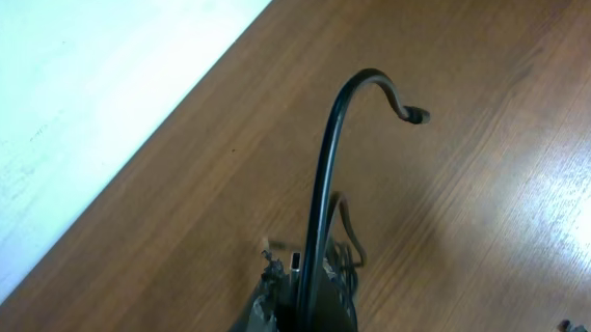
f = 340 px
How far into the scene is the point at (75,47), counting from the camera?

0.355 meters

dist the point at (316,294) to the point at (432,138)?

0.455 meters

is the point at (42,292) further away than 0.3 meters from cam

Yep

When you look at this photo, can you tell me which of the two, the point at (267,101) or the point at (538,287), is positioned farther away from the camera that took it?

The point at (267,101)

In this picture, how far from the camera is the point at (390,320)?

0.413 meters

If I'm looking through this camera, how far away is the point at (432,138)?

0.480 meters

